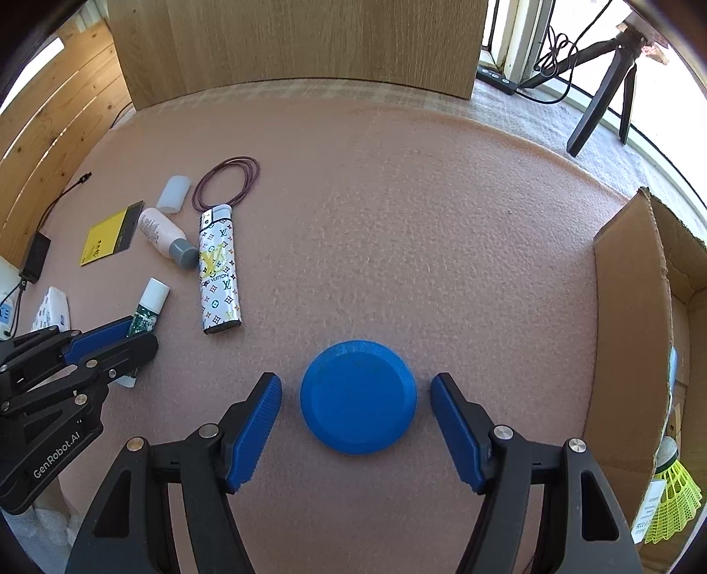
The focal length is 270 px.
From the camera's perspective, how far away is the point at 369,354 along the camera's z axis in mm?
112

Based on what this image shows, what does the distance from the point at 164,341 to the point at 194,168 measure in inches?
5.88

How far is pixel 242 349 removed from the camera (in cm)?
13.1

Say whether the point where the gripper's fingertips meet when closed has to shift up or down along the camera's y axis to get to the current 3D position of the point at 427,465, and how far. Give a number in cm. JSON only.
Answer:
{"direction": "down", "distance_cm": 3.8}

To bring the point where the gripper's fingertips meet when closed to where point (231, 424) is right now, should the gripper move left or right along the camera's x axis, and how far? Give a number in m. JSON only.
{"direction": "left", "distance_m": 0.042}

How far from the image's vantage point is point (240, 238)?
0.153 m

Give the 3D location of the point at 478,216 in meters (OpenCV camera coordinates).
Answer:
(0.075, -0.054, 0.146)

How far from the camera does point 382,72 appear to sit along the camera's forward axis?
7.71 inches

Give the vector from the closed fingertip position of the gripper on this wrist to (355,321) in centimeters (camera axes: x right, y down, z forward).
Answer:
(-0.1, -2.9, 0.3)

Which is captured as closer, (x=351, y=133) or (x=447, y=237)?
(x=447, y=237)

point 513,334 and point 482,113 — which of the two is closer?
point 513,334

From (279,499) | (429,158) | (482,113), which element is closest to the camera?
(279,499)

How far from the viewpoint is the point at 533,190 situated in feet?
0.498

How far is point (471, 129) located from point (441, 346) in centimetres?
17.9

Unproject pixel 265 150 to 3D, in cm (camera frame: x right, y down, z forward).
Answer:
(-6.9, -12.1, 17.8)

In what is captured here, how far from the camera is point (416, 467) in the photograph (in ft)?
0.356

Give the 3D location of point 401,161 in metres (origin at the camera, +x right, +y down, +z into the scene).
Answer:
(0.032, -0.098, 0.163)

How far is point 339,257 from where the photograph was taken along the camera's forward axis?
0.143 metres

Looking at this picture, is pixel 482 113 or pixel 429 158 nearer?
pixel 429 158

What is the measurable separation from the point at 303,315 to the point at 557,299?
14.4 cm

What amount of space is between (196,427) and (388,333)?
0.116 meters

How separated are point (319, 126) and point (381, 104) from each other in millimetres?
60

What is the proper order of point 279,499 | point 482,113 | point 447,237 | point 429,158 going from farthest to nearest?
point 482,113 > point 429,158 > point 447,237 > point 279,499

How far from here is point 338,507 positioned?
0.342 feet

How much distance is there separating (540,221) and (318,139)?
0.555 feet

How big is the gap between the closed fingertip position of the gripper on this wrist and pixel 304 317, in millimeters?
41

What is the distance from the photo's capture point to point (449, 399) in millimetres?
93
